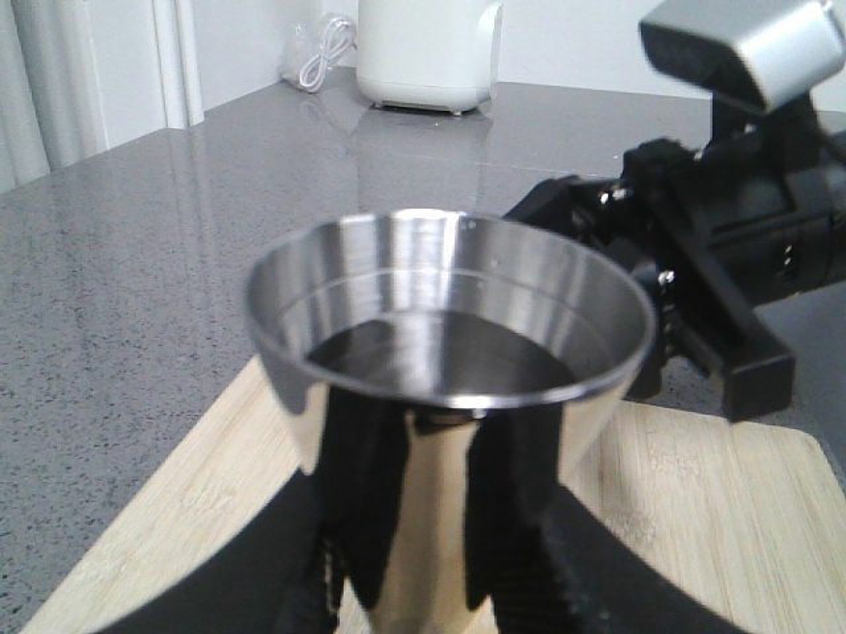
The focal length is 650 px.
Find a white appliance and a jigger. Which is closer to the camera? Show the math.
White appliance: pixel (427, 52), depth ≈ 91.7 cm
Jigger: pixel (451, 353), depth ≈ 10.6 cm
Comparison: 10.6 < 91.7
Closer: jigger
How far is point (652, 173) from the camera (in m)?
0.230
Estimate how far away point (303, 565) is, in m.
0.068
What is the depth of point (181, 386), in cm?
34.3
